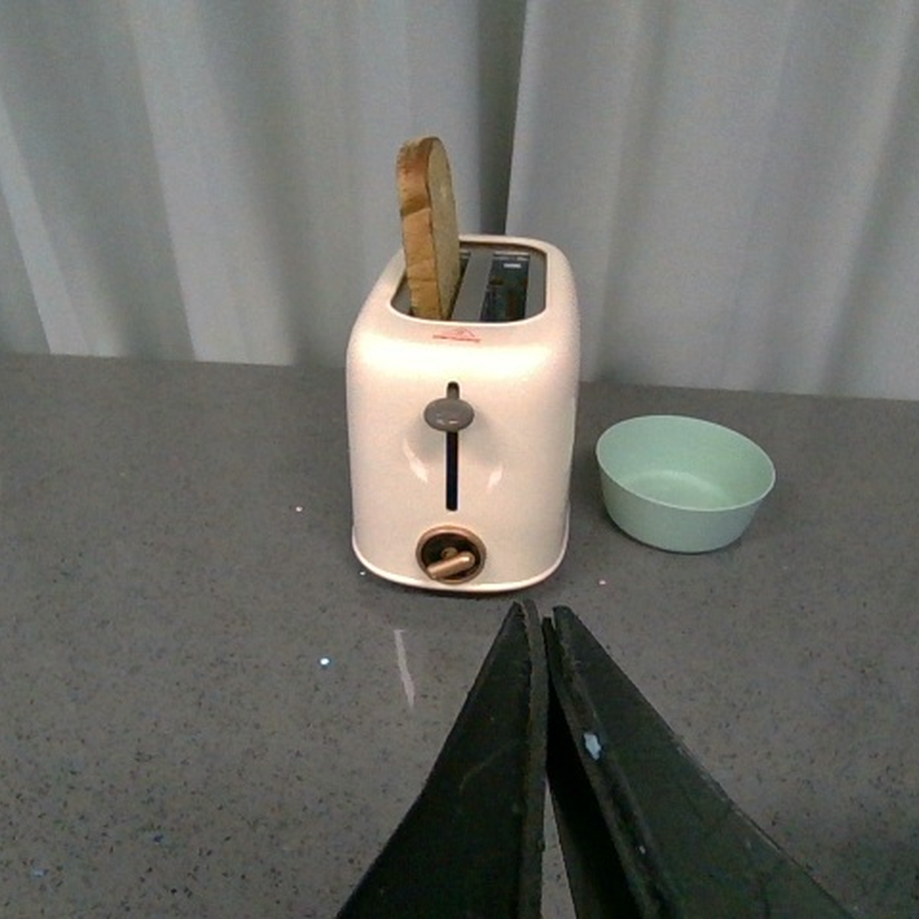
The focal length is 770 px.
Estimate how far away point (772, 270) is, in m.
0.66
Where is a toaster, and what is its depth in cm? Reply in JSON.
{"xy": [460, 401], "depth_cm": 37.1}
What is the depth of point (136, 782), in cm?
35.0
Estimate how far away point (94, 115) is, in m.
0.63
